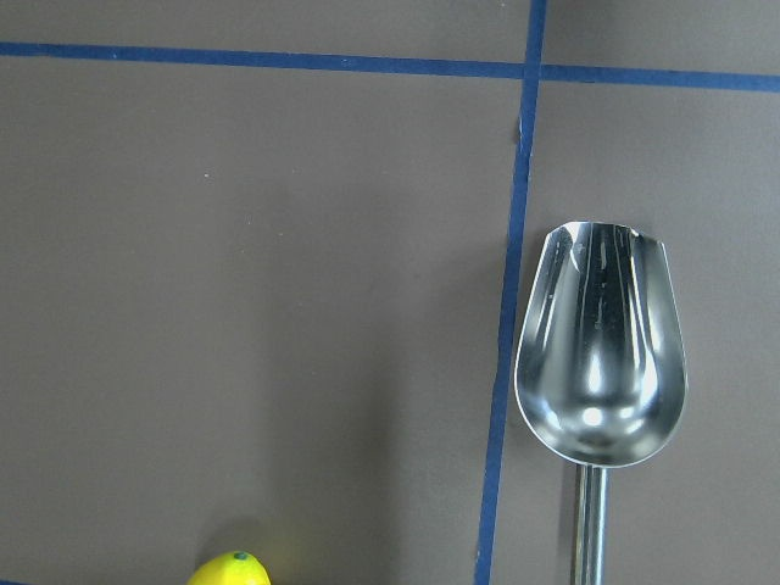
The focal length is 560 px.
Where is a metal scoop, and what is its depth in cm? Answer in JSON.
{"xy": [600, 368], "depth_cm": 34.7}
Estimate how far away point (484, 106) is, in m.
0.37
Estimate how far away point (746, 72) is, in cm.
35.2
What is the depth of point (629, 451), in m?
0.33
